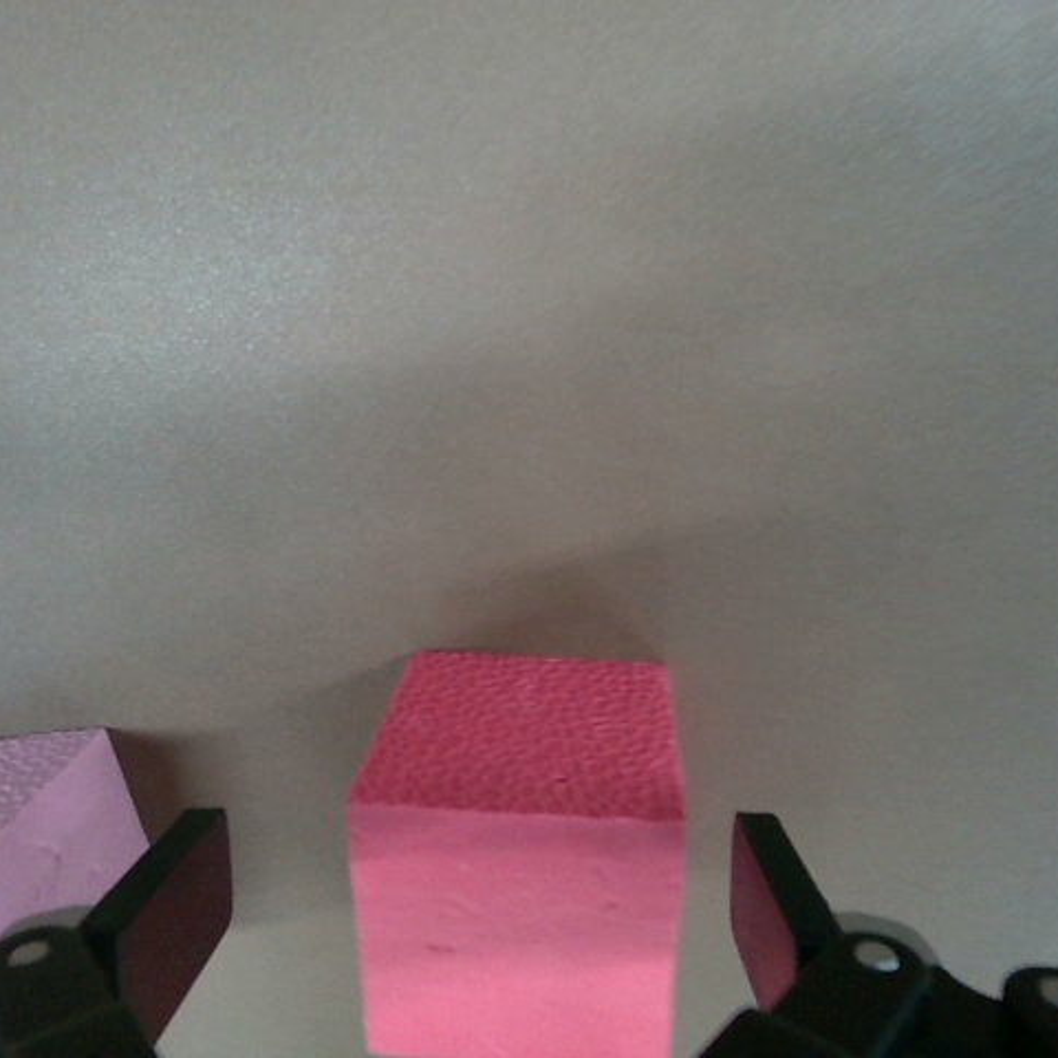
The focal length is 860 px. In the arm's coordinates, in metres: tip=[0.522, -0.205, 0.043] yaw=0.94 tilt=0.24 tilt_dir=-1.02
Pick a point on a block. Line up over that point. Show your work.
Block: at (519, 783)
Going straight down, the gripper lands at: (480, 861)
Gap right in the picture ≈ 0.009 m
Gap up in the picture ≈ 0.019 m
Picture right, in the arm's axes = (cos(yaw), sin(yaw)) = (cos(0.94), sin(0.94)) = (0.590, 0.808)
Picture up, in the arm's axes = (-sin(yaw), cos(yaw)) = (-0.808, 0.590)
Move = gap right × picture right + gap up × picture up = 0.009 × (0.590, 0.808) + 0.019 × (-0.808, 0.590) = (-0.010, 0.018) m
New position = tip + move = (0.522, -0.205) + (-0.010, 0.018) = (0.512, -0.187) m
Length of the move = √((-0.010)² + 0.018²) = 0.021 m
Lined up already (within 0.02 m)? 0.021 ≥ 0.02, so no
